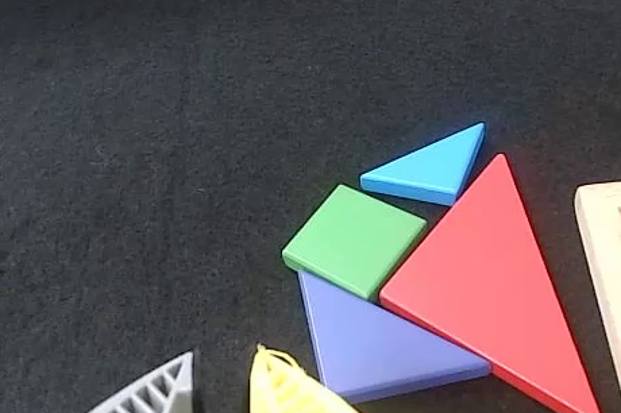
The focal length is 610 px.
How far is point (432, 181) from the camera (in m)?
0.212
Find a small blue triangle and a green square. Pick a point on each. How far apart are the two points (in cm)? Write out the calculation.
Small blue triangle: pixel (431, 173), depth: about 21.4 cm
Green square: pixel (357, 236), depth: about 20.4 cm
Offset in the image plane: about 3.6 cm
Depth offset = 21.4 - 20.4 = 1.0 cm
Straight-line distance = sqrt(offset in the image plane^2 + depth offset^2) = sqrt(3.6^2 + 1.0^2) = 3.7 cm
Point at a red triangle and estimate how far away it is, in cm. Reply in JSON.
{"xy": [474, 284], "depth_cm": 18.7}
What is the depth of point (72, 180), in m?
0.273
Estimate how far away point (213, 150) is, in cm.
26.0
